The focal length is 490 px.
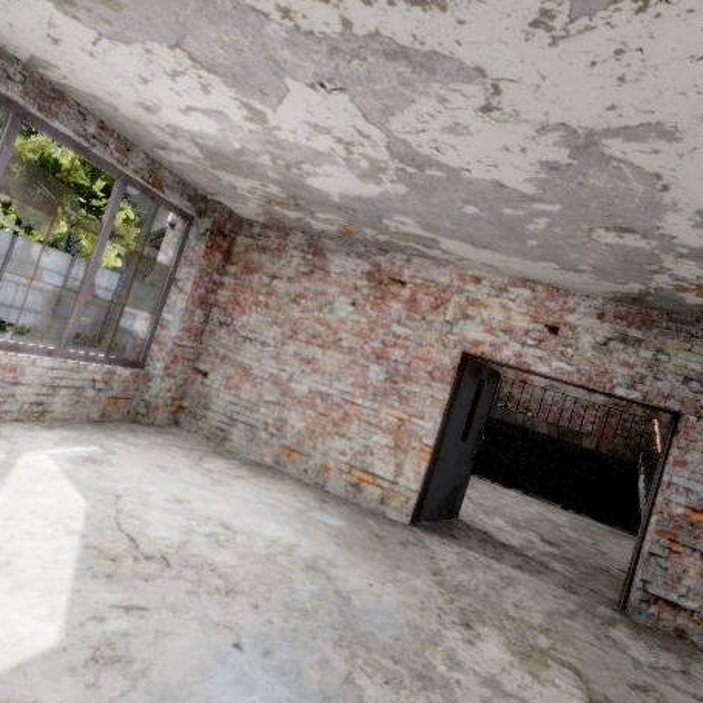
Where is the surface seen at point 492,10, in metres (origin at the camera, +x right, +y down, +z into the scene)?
(0.59, -1.44, 2.07)

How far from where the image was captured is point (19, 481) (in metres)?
3.70

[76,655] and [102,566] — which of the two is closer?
[76,655]

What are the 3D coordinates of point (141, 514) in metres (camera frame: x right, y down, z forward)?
(-1.65, 1.27, 3.84)

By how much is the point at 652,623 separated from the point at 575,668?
2.11m

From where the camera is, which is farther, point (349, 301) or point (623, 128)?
point (349, 301)

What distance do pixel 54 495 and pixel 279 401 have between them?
3277 mm

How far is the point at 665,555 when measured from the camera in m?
5.20

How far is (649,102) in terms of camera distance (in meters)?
2.33

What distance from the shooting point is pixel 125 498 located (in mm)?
4029

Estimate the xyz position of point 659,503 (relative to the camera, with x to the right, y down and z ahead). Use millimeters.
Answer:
(3242, 1600, 5329)

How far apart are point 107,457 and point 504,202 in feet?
14.4

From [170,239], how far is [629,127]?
229 inches

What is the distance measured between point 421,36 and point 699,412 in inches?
193

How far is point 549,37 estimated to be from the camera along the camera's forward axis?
2123 mm

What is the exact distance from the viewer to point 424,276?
20.7 ft

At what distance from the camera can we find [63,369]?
5.34 metres

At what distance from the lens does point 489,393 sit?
705 cm

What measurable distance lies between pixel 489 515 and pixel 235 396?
4.48m

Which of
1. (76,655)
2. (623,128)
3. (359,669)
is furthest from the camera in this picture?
(359,669)

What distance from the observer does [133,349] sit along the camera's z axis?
6753 millimetres

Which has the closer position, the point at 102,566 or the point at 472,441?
the point at 102,566

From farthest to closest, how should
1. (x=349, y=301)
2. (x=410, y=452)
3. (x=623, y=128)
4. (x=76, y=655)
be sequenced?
(x=349, y=301) > (x=410, y=452) > (x=623, y=128) > (x=76, y=655)
